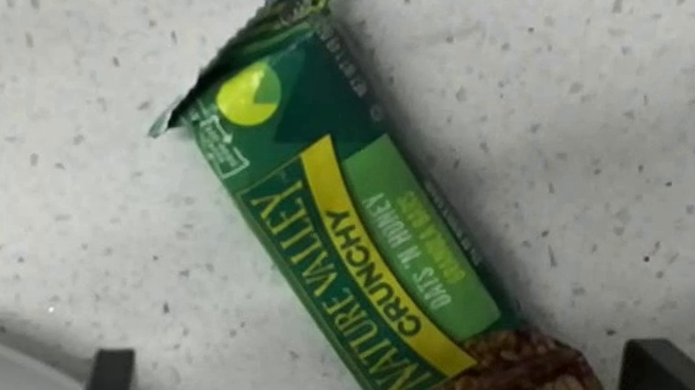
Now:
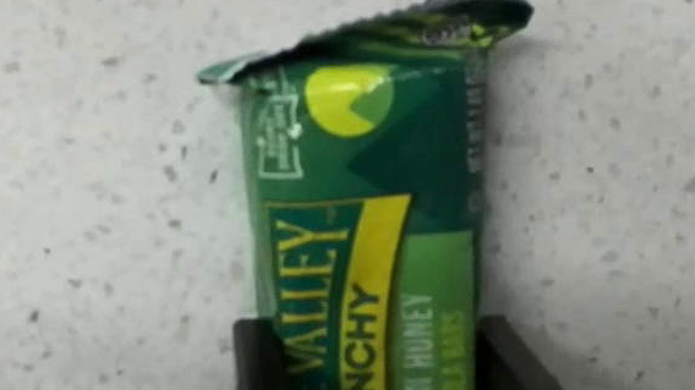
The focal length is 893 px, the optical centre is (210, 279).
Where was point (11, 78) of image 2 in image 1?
[81, 147]
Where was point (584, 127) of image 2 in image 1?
[512, 1]
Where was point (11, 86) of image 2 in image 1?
[83, 152]
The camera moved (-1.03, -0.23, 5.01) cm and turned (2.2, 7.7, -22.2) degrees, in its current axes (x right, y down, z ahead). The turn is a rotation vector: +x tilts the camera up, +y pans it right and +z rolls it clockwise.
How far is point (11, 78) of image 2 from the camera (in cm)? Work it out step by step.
Match in image 1: (81, 147)
Lens distortion: small
Without the rotation = (81, 147) rotated by (-2.2, -7.7, 22.2) degrees = (14, 115)
Parallax in y = 115 - 78 = 37 px
Pixels from centre = 115 - 279 = -164 px
Depth = (focal length * move down - pixels from centre * move ahead) / parallax = (893 * (-0.23) - (-164) * 5.01) / 37 = (-205.39 - (-821.64)) / 37 = 616.25 / 37 = 16.7 cm
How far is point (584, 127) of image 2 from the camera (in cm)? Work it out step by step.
Match in image 1: (512, 1)
Lens distortion: small
Without the rotation = (512, 1) rotated by (-2.2, -7.7, 22.2) degrees = (455, 153)
Parallax in x = 455 - 584 = -129 px
Pixels from centre = 455 - 210 = 245 px
Depth = (focal length * move right - pixels from centre * move ahead) / parallax = (893 * (-1.03) - 245 * 5.01) / (-129) = (-919.79 - 1227.45) / (-129) = -2147.24 / (-129) = 16.6 cm
